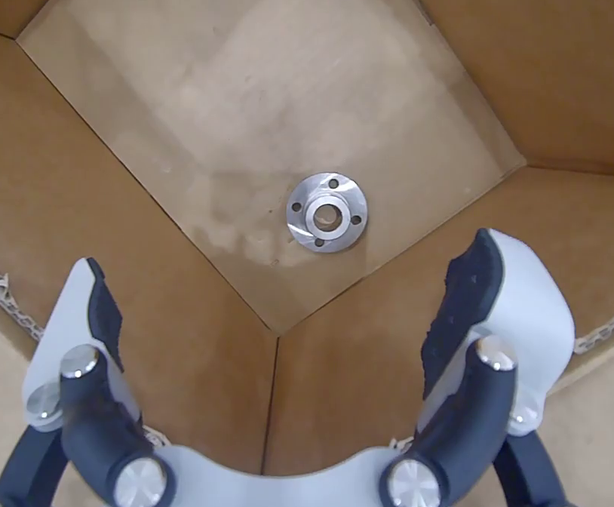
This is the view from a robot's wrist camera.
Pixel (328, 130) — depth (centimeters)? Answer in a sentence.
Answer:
The depth is 23.9cm.
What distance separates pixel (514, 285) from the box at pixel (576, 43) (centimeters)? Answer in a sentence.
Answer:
That's roughly 12.3cm.
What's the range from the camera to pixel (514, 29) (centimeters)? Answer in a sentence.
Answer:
It's 15.9cm away.
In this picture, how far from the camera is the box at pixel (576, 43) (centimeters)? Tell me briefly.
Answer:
Somewhere near 13.6cm.
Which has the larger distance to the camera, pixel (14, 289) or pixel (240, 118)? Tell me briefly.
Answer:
Looks like pixel (240, 118).
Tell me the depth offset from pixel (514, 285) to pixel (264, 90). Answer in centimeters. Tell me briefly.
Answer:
15.0cm farther.
